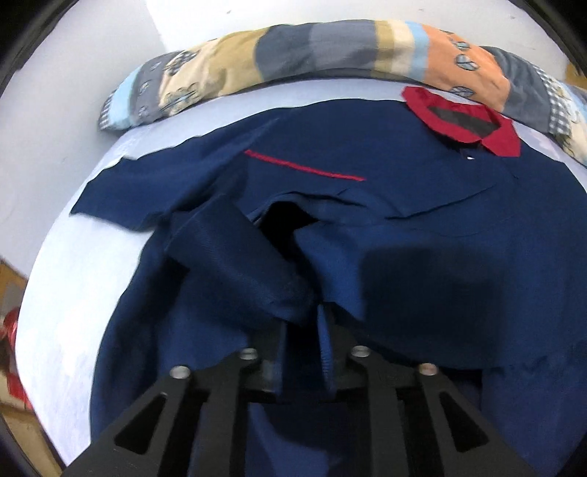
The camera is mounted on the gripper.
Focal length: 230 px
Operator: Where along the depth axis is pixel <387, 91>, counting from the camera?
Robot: approximately 27.2 cm
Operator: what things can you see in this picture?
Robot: there's a dark blue garment with a red collar, a white surface under it, a rolled patterned cloth along the back, and black gripper fingers in front.
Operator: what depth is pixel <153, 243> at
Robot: approximately 14.4 cm
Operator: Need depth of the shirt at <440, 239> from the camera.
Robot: approximately 12.3 cm
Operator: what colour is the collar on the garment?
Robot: the collar is red.
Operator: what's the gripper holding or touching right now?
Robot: it looks like the gripper's jaws are on a bunched-up part of the dark blue fabric.
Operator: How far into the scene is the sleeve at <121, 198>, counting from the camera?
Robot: approximately 23.3 cm
